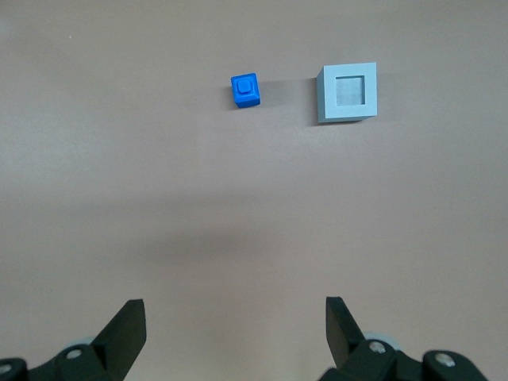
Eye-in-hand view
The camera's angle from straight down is 6 deg.
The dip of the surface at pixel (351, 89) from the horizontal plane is 2 deg.
